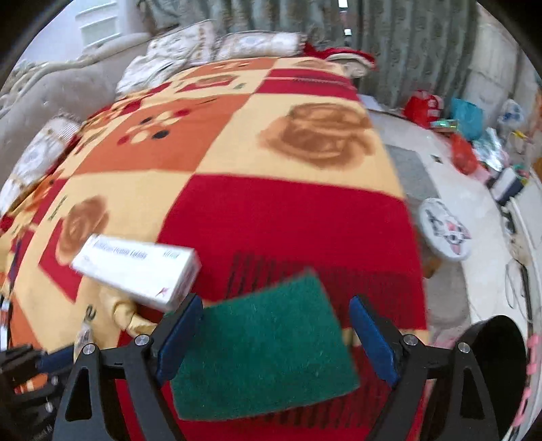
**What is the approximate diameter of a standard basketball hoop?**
A standard basketball hoop is approximately 46 centimetres (18 inches) in diameter.

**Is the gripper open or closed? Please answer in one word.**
Open

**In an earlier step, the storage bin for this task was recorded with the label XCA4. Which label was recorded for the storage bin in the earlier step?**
The storage bin was recorded with the label XCA4.

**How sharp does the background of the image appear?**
Soft and slightly blurred

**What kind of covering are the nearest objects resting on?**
A colourful patterned fabric

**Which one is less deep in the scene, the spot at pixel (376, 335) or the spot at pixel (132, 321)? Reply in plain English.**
The spot at pixel (376, 335) is nearer.

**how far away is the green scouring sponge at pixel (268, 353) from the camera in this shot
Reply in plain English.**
Its depth is about 3.7 inches.

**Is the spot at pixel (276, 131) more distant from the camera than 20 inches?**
no

